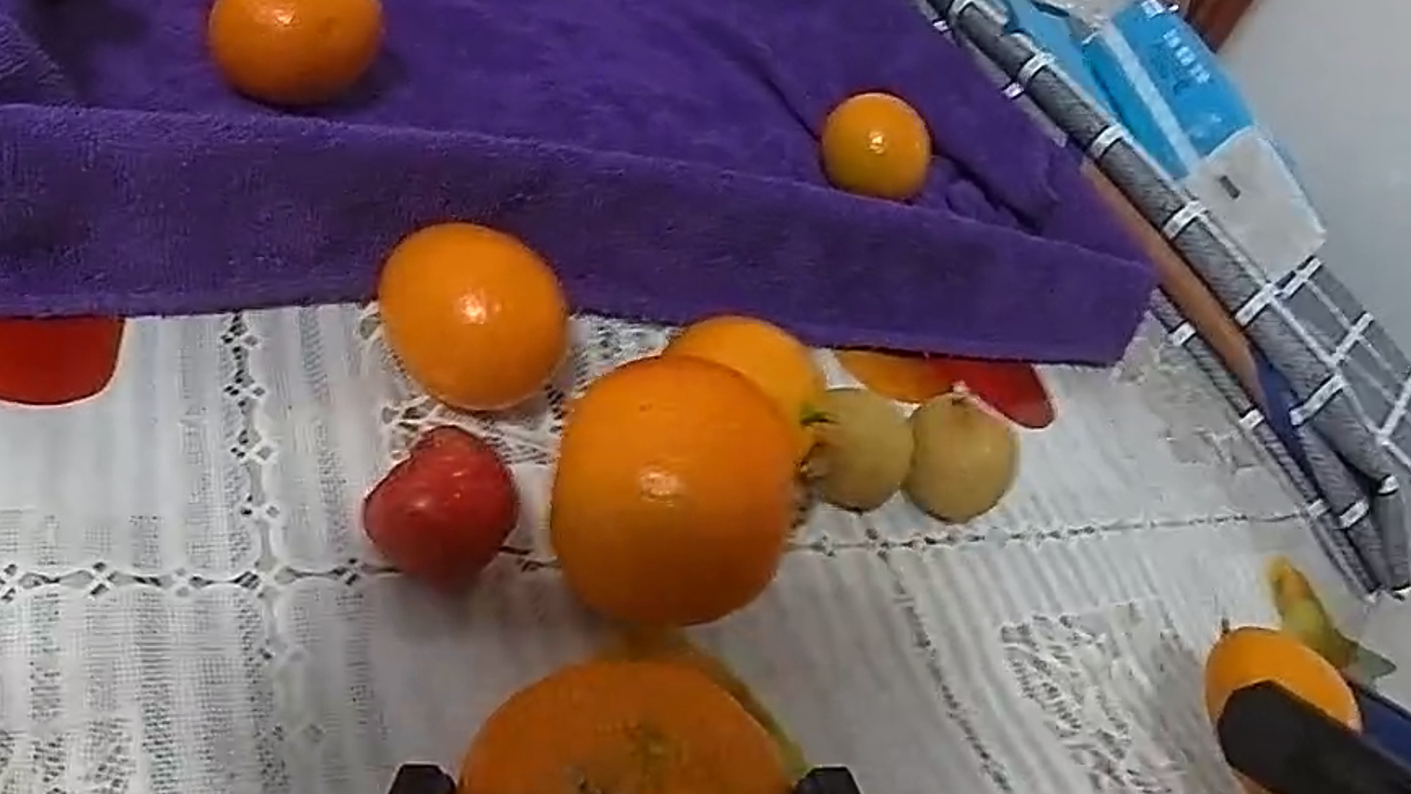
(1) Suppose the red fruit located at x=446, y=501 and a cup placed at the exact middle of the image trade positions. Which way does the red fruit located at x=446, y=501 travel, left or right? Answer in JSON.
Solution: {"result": "right"}
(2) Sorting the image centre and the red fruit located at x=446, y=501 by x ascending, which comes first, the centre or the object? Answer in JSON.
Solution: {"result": "the object"}
